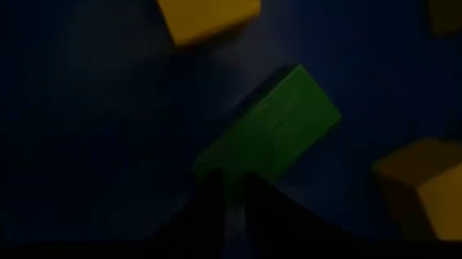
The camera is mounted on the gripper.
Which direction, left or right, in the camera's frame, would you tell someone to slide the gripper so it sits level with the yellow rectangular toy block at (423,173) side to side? right
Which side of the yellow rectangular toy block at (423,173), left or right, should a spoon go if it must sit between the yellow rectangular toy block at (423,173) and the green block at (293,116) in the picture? left
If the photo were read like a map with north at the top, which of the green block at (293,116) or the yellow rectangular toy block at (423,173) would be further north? the green block
